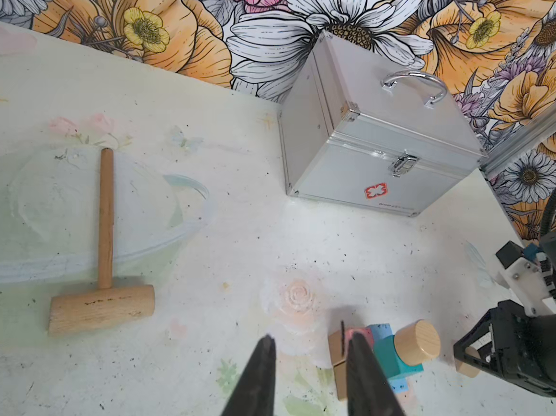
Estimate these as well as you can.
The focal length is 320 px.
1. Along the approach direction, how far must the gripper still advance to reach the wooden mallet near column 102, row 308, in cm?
12.7 cm
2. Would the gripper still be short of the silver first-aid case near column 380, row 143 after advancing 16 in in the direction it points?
no
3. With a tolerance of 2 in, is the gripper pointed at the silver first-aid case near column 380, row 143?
no
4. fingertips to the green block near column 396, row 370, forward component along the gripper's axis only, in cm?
12.2 cm
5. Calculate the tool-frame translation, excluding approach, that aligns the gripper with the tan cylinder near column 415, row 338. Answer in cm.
right: 9.0 cm / down: 15.6 cm
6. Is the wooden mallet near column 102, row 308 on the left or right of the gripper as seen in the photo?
left
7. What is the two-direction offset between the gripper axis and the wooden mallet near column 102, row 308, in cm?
left: 16.7 cm / down: 12.1 cm
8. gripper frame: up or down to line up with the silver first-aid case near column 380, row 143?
down
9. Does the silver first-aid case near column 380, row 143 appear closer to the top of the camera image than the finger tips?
yes
